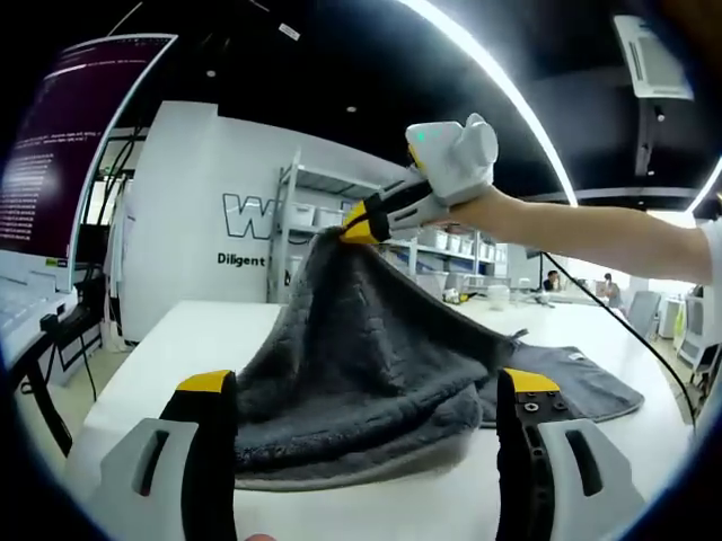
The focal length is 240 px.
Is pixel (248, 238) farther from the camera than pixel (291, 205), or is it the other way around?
Pixel (248, 238)
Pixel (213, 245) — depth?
211 centimeters
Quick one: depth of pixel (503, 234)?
22 centimeters
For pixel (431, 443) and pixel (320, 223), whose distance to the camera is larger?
Pixel (320, 223)
